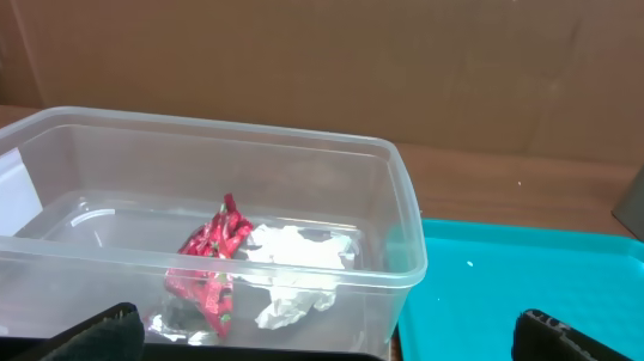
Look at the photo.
Along the camera's viewing axis, the point at (103, 114) is 0.351 metres out.
Looking through the camera, the point at (413, 181) is about 0.511 metres away.
In this photo, of the point at (2, 80) and the point at (518, 288), the one closer to the camera is the point at (518, 288).
The distance from the camera to the point at (639, 281) comes out to 0.370 metres.
